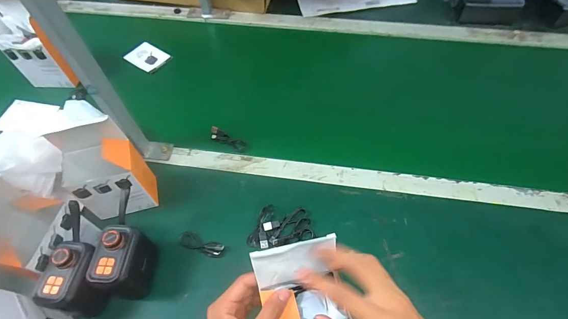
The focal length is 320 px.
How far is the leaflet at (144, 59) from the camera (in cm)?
77.4
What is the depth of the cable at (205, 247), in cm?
52.5
